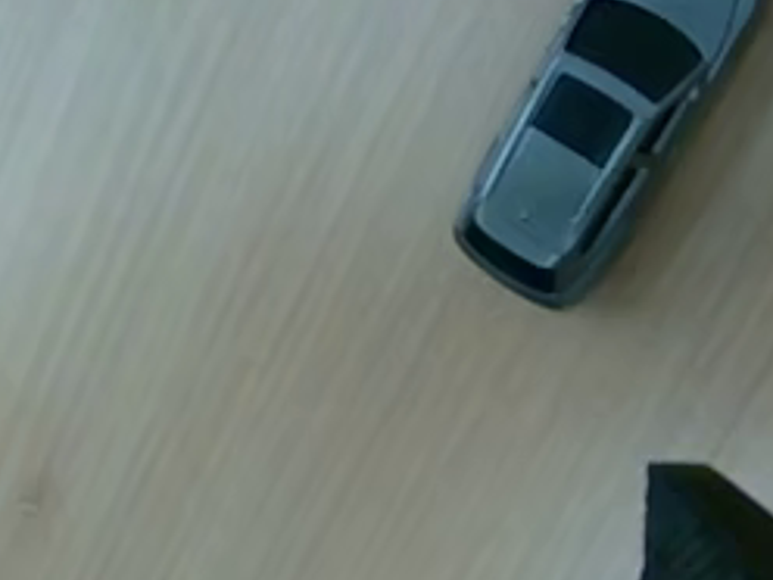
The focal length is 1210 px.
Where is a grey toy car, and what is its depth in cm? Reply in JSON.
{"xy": [668, 10], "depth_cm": 18.5}
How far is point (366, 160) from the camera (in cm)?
22.7
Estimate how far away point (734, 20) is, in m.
0.18
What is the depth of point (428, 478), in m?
0.22
